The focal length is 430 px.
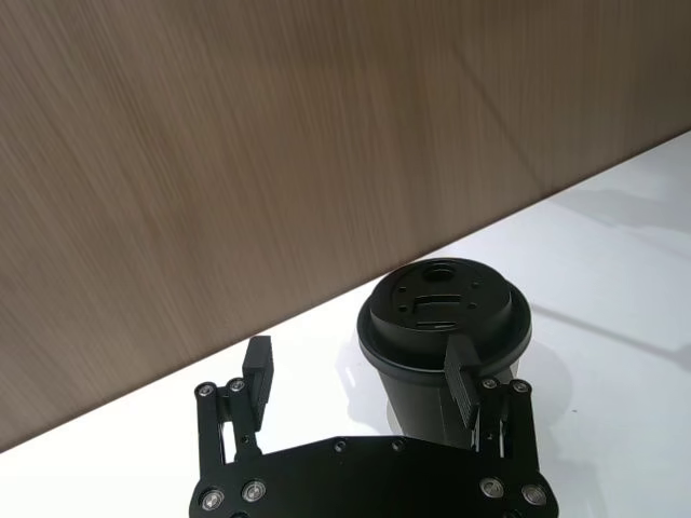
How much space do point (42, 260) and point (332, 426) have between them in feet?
0.760

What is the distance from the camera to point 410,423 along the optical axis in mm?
220

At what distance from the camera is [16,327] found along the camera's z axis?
302mm

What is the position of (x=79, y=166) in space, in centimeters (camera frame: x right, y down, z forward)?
(-17.9, -5.7, 28.2)

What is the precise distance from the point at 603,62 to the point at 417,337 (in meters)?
0.441

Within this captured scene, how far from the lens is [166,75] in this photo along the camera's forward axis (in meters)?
0.287

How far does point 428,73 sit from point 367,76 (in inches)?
2.37

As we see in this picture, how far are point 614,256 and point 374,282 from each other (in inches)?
8.89

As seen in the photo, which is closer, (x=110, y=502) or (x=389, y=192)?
(x=110, y=502)

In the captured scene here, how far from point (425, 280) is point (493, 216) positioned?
0.279 metres

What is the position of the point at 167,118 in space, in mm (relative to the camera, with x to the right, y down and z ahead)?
(-126, -94, 296)

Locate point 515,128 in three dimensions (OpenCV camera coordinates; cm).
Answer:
(17.6, -13.0, 44.4)

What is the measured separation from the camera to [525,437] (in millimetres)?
133

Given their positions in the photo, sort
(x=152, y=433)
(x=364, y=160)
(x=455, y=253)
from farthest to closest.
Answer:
(x=455, y=253)
(x=364, y=160)
(x=152, y=433)

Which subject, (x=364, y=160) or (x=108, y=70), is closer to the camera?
(x=108, y=70)

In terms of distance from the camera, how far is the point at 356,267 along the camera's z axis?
1.381ft

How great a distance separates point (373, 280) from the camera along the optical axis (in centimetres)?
43.8

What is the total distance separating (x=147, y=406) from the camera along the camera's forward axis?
1.118 feet

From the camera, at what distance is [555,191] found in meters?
0.518

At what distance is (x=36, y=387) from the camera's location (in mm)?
324

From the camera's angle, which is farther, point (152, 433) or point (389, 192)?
point (389, 192)

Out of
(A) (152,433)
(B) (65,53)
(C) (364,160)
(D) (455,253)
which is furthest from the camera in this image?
(D) (455,253)

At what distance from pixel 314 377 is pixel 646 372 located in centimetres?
23.2
